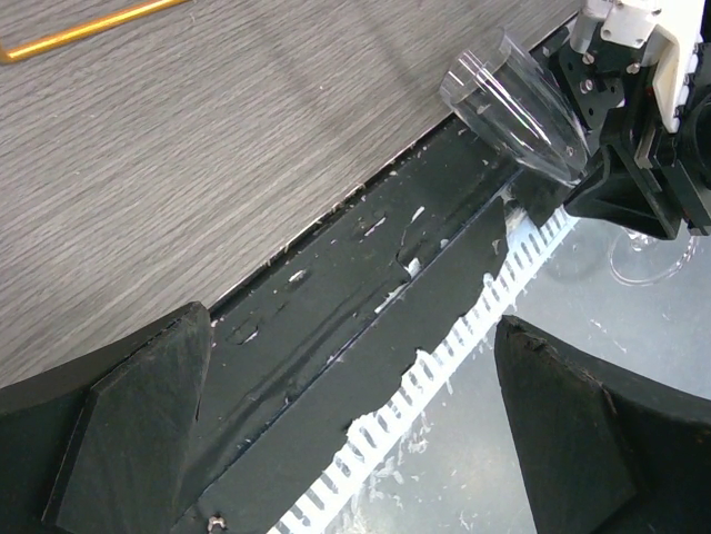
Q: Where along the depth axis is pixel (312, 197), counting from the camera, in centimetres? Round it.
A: That's 27cm.
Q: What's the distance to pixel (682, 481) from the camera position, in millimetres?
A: That's 64mm.
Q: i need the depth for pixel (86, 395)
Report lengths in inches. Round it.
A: Its depth is about 3in.
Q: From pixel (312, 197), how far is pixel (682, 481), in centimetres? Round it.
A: About 22cm, straight-line.
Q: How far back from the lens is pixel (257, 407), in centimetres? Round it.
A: The depth is 25cm.
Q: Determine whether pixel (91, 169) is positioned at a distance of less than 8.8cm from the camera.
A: no
